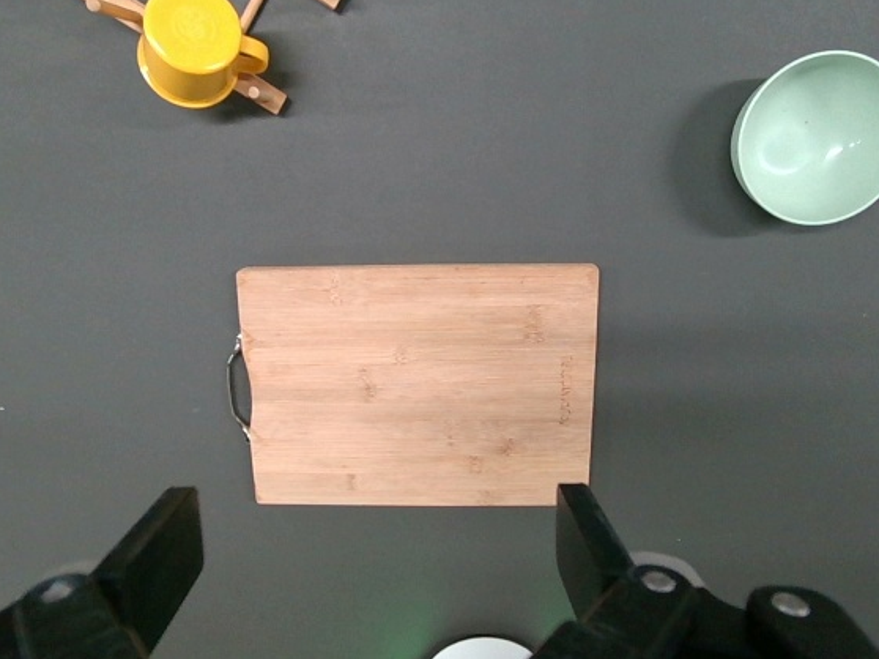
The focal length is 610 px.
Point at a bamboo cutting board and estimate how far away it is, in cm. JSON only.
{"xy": [411, 385], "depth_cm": 57.9}
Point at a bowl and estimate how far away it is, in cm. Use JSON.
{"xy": [821, 136], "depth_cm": 52.3}
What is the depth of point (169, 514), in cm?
13.4
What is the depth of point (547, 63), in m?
0.526
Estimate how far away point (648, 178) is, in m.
0.544
